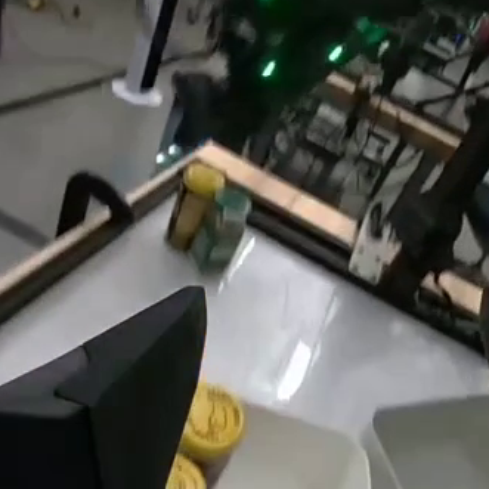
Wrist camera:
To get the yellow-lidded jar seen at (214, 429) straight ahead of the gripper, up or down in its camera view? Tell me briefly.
Down, as the camera sees it.
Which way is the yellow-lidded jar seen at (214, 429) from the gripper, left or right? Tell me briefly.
I'm going with left.
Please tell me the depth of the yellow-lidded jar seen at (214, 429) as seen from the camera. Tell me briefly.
I'd estimate 0.320 m.
